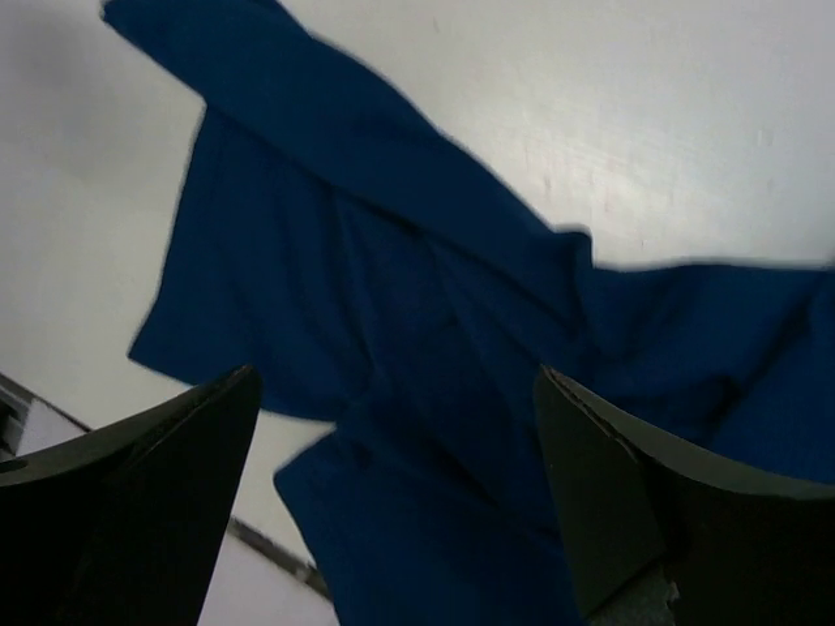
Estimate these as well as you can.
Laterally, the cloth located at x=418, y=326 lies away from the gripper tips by 0.006 m right.
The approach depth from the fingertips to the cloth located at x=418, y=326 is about 0.105 m.
